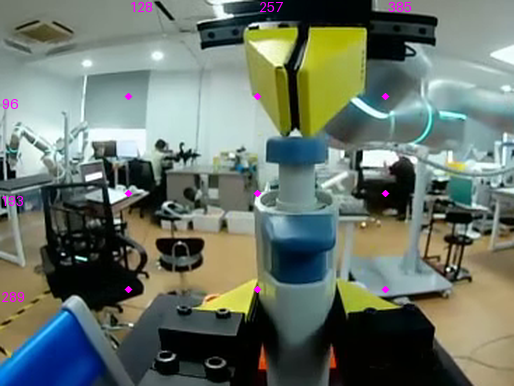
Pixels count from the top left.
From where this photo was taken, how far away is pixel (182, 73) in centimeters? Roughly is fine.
515 cm.
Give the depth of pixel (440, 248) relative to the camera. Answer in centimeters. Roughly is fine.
298 cm.
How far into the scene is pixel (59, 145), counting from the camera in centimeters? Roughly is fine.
273 cm.
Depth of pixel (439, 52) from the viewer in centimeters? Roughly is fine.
334 cm.
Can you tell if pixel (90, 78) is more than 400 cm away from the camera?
Yes.
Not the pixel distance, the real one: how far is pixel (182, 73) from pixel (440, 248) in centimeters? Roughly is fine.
509 cm.
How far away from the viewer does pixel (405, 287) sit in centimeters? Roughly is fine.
207 cm.
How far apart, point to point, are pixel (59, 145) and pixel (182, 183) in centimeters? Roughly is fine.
173 cm.
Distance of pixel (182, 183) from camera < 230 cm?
No.
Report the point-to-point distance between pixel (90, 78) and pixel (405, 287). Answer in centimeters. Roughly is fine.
652 cm.
